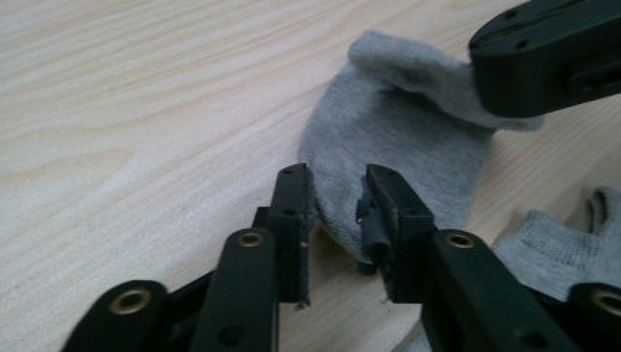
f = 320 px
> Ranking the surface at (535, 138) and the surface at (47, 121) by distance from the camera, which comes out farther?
The surface at (535, 138)
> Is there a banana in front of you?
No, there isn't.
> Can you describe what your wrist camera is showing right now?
My black gripper fingers are reaching over a pale wood-grain surface, with a piece of soft grey fabric that looks like a sock between and behind them. Another piece of grey fabric with a ribbed part lies at the right edge, and a black mechanical part comes in from the upper right.
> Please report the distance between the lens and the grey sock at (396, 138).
About 134 mm
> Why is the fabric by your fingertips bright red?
It isn't red; the fabric by my fingertips is grey.
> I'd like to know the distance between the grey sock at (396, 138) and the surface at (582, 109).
About 120 mm
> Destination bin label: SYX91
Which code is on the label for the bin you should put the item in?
SYX91
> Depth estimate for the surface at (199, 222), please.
About 119 mm
